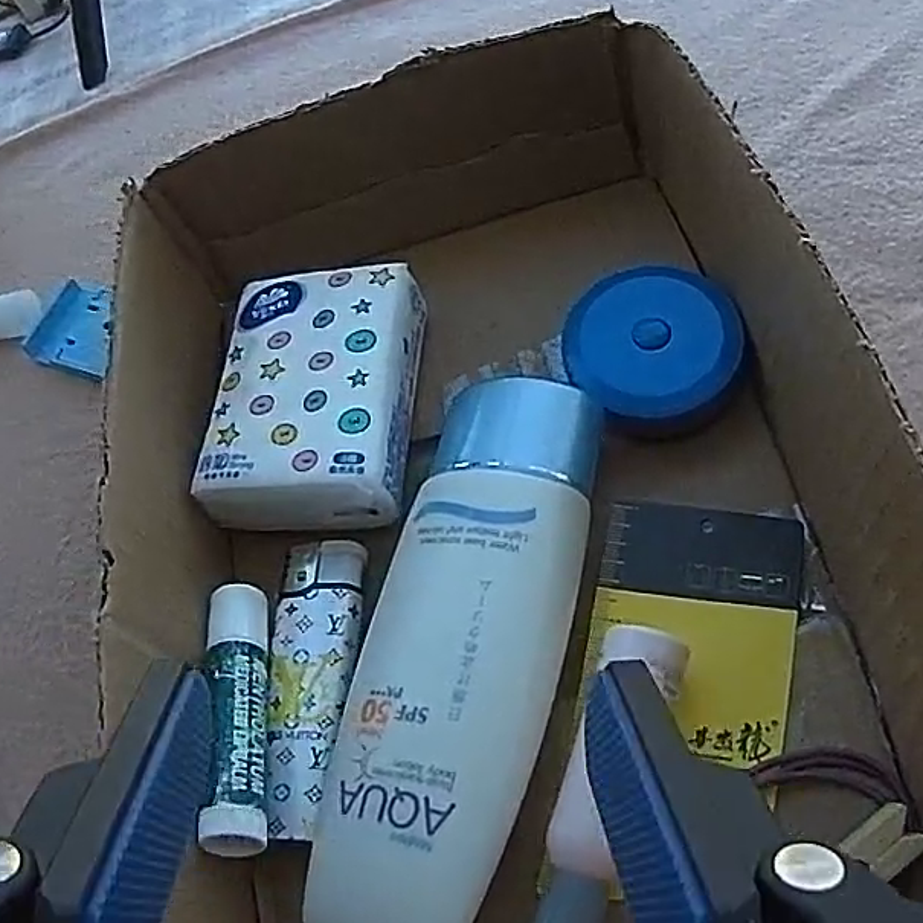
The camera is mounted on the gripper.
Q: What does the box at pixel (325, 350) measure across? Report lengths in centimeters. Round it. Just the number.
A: 6
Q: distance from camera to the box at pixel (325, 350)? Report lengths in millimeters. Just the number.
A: 254
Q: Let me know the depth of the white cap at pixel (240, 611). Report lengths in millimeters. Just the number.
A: 234
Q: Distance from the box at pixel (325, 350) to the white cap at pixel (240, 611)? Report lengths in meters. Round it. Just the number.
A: 0.07
